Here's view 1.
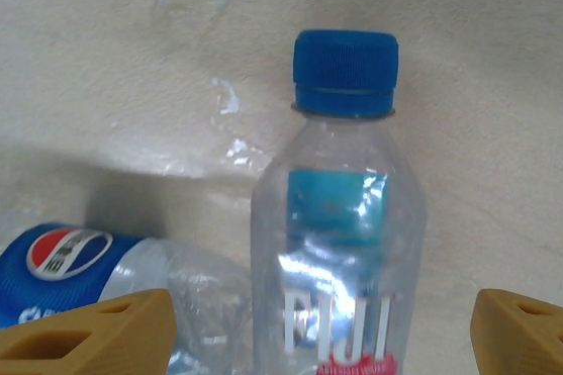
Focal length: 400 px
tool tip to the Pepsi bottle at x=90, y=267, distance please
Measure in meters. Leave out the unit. 0.091
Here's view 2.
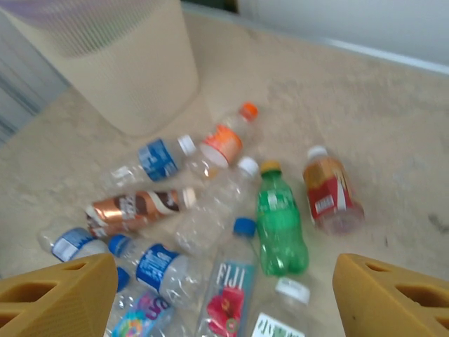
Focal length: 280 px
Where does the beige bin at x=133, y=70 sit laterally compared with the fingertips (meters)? 0.143 left
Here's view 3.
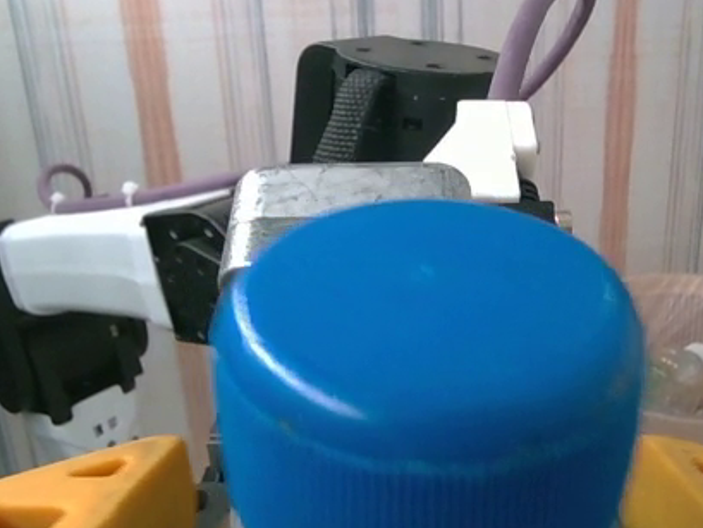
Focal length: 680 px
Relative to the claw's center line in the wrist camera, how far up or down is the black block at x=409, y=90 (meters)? 0.019 up
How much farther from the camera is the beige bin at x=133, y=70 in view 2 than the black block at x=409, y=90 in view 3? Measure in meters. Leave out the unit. 0.230
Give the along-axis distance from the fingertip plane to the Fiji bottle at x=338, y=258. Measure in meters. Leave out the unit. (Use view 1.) 0.021
